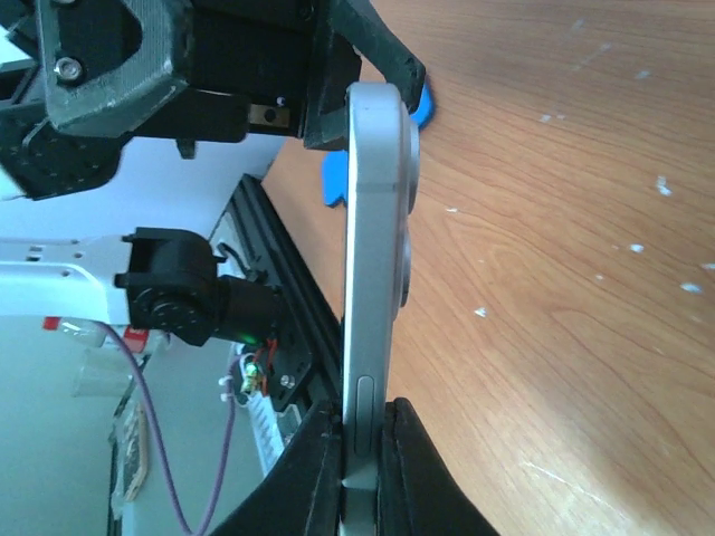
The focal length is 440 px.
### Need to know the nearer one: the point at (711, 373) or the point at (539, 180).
The point at (711, 373)

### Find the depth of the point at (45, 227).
Around 23.9 inches

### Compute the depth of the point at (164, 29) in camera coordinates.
Around 3.8 inches

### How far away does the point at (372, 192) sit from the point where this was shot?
Around 2.6 inches

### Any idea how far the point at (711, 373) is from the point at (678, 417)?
Around 0.9 inches

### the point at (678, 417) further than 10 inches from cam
Nope

